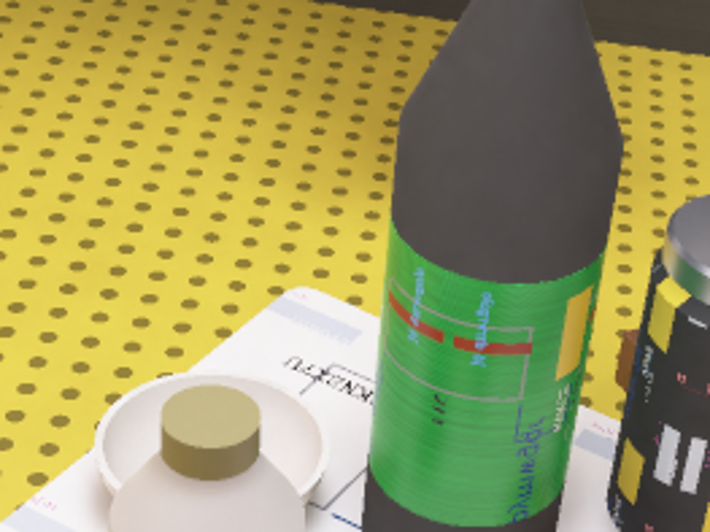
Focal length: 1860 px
Question: I want to know how far pixel (489, 271) is from pixel (298, 317).
A: 15.2 centimetres
B: 24.0 centimetres
Answer: B

Question: Pixel (495, 306) — depth?
A: 30.0 centimetres
B: 62.1 centimetres
C: 14.5 centimetres
D: 7.0 centimetres
Answer: B

Question: Straight-line distance, pixel (363, 401) to pixel (516, 71)?
A: 6.9 centimetres
B: 3.7 centimetres
C: 13.0 centimetres
D: 24.6 centimetres
Answer: D

Question: Estimate depth: pixel (325, 398).
A: 79.7 centimetres
B: 153.4 centimetres
Answer: A

Question: Along the viewing direction, how far away is pixel (422, 455)?
A: 44.5 centimetres
B: 66.7 centimetres
C: 99.8 centimetres
Answer: B

